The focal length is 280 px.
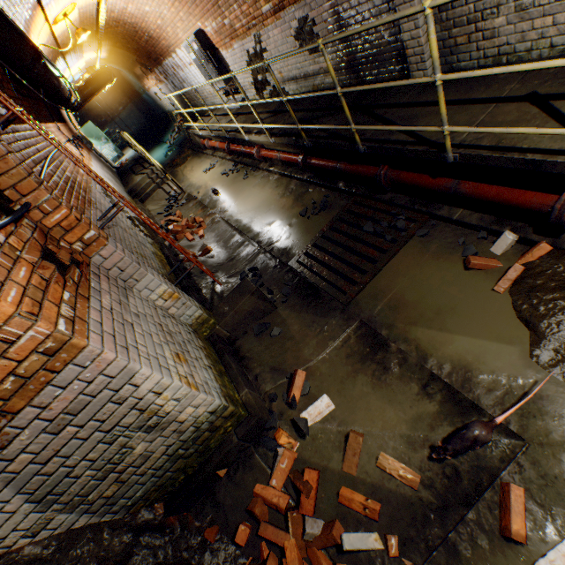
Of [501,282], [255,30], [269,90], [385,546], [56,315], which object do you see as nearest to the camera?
[56,315]

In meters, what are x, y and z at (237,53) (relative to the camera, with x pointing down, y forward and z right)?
(-5.54, 6.83, -1.08)

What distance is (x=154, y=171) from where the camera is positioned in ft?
33.1

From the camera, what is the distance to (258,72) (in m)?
6.79

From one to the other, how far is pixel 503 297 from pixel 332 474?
7.56 feet

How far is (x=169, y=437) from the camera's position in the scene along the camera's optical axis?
7.39 feet

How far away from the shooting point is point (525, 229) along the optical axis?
112 inches

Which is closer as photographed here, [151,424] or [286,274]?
[151,424]

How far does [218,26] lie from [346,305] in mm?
7224

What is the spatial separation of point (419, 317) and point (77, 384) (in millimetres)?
3033

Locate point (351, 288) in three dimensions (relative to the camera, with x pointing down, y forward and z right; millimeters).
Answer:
(75, 3701, 908)

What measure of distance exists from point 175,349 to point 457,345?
8.65 ft

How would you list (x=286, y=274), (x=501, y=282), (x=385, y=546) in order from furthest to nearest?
(x=286, y=274)
(x=501, y=282)
(x=385, y=546)

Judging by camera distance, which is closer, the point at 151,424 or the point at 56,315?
the point at 56,315

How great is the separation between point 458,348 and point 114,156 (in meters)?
18.9

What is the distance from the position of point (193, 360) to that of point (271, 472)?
1.23 metres

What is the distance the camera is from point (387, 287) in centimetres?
346

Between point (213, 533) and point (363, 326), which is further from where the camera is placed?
point (363, 326)

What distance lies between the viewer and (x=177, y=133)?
613 inches

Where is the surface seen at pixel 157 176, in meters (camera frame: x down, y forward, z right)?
(-3.75, 9.97, -4.41)

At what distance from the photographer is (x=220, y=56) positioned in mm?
7566

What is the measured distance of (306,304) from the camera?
380 cm

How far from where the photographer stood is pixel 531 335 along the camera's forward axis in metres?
2.44
